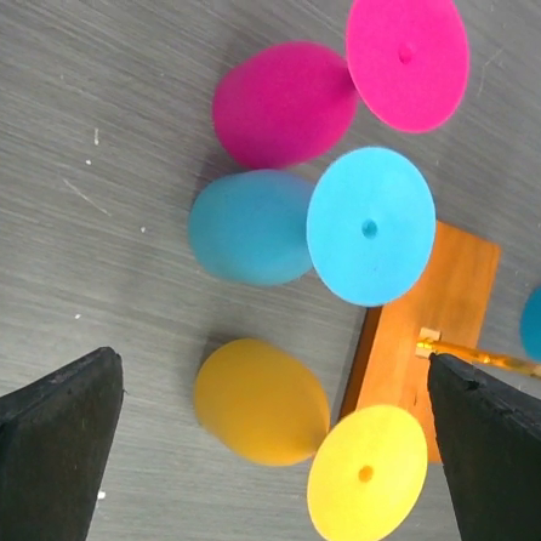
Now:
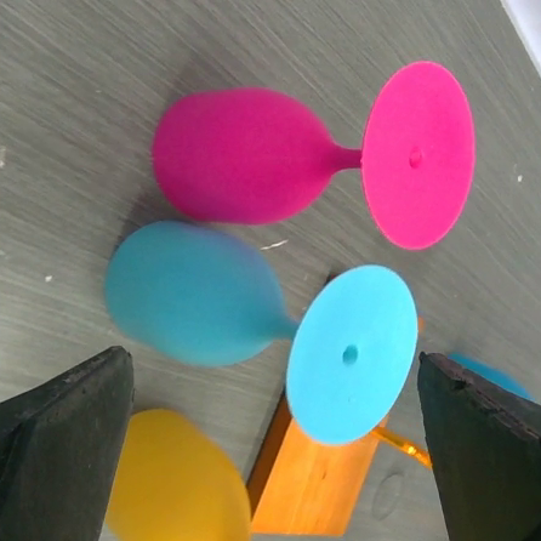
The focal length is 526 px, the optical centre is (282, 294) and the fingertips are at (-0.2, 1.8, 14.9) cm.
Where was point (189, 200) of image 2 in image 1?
[245, 150]
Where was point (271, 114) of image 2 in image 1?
[291, 59]
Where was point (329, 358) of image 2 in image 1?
[348, 234]
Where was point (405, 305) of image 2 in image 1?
[417, 184]
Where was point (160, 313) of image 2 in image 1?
[231, 248]
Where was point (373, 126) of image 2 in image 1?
[354, 31]
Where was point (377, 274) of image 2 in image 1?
[380, 155]
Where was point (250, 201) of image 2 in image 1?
[287, 136]
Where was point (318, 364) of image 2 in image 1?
[338, 240]
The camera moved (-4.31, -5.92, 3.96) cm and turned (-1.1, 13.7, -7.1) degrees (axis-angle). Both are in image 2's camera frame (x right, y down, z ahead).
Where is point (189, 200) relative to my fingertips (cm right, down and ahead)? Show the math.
Match in image 1: (245, 150)
Lens distortion: small
Corrected for the turn = (245, 150) rotated by (1.1, -13.7, 7.1) degrees = (134, 121)
Disparity in y = 121 - 200 = -79 px
Pixels from centre = 121 - 294 = -173 px
Depth = (focal length × move down - pixels from centre × move ahead) / disparity = (526 × (-5.92) - (-173) × 3.96) / (-79) = (-3113.92 - (-685.08)) / (-79) = -2428.84 / (-79) = 30.7 cm
Right of the camera = (x - centre x) × depth / focal length = (189 - 282) × 30.7 / 526 = -5.4 cm
Down from the camera = (y - centre y) × depth / focal length = (200 - 294) × 30.7 / 526 = -5.5 cm
Offset = (right, down, depth) - fingertips = (-5.4, -5.5, 30.7) - (-0.2, 1.8, 14.9) = (-5.2, -7.3, 15.8) cm
If I closed now, would that point be between the fingertips? no
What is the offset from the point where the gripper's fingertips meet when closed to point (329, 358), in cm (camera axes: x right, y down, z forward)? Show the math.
Match in image 1: (348, 234)
Lens distortion: small
Corrected for the turn = (348, 234) rotated by (1.1, -13.7, 7.1) degrees = (230, 225)
Disparity in y = 225 - 358 = -133 px
Pixels from centre = 225 - 294 = -69 px
Depth = (focal length × move down - pixels from centre × move ahead) / disparity = (526 × (-5.92) - (-69) × 3.96) / (-133) = (-3113.92 - (-273.24)) / (-133) = -2840.68 / (-133) = 21.4 cm
Right of the camera = (x - centre x) × depth / focal length = (329 - 282) × 21.4 / 526 = 1.9 cm
Down from the camera = (y - centre y) × depth / focal length = (358 - 294) × 21.4 / 526 = 2.6 cm
Offset = (right, down, depth) - fingertips = (1.9, 2.6, 21.4) - (-0.2, 1.8, 14.9) = (2.1, 0.8, 6.5) cm
If I closed now, would that point be between the fingertips? no
